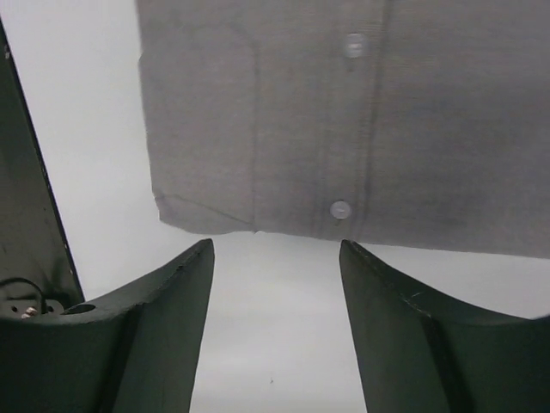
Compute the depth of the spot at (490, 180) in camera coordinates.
20.3 centimeters
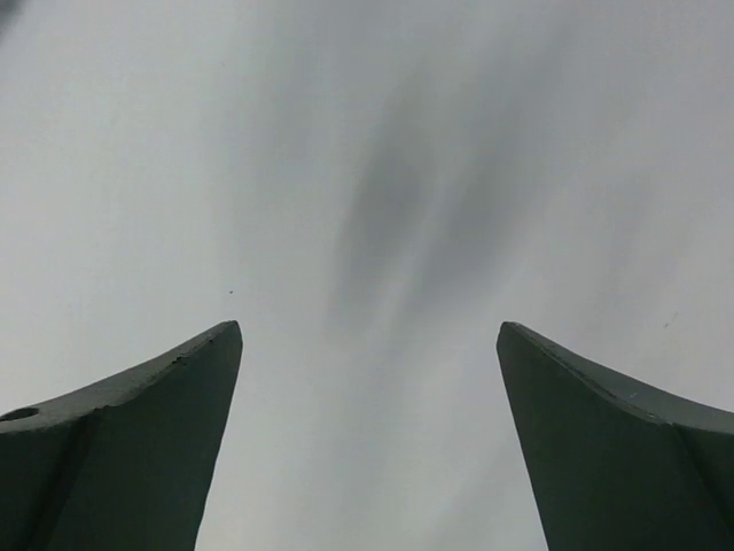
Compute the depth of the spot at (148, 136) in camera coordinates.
25.9 centimeters
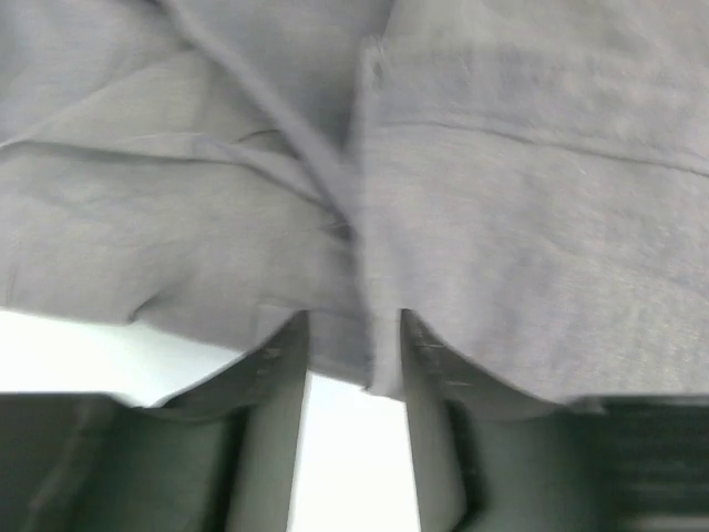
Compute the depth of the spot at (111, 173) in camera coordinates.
21.8 centimeters
